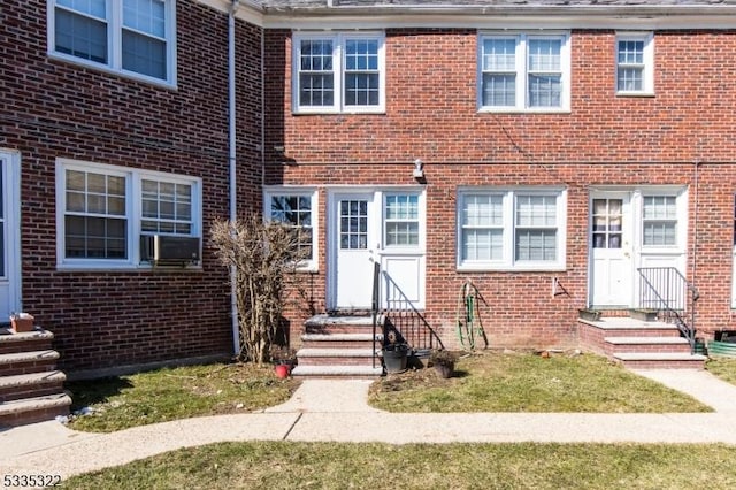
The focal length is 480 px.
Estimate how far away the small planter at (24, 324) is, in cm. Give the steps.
Edge pixels: (10, 322), (34, 322)
Real size ≈ 29.7 cm
Apparent size = 34 − 10 = 24 px
Depth = focal length × real size / apparent size = 480 × 29.7 / 24 = 594.0 cm
